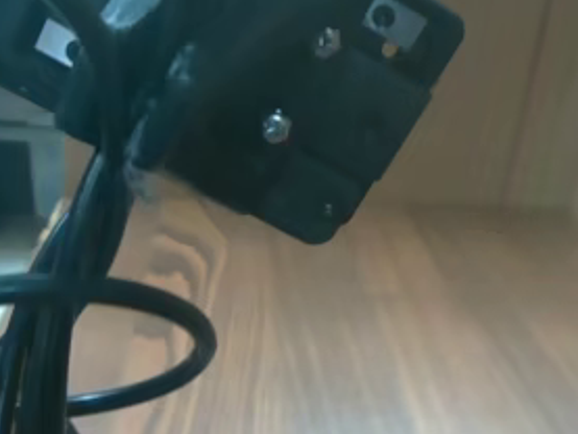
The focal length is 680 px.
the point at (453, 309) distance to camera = 32.1in
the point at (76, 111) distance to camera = 3.7in
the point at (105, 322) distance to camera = 29.7in
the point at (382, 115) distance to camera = 6.4in
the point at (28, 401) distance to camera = 3.9in
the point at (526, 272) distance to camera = 35.5in
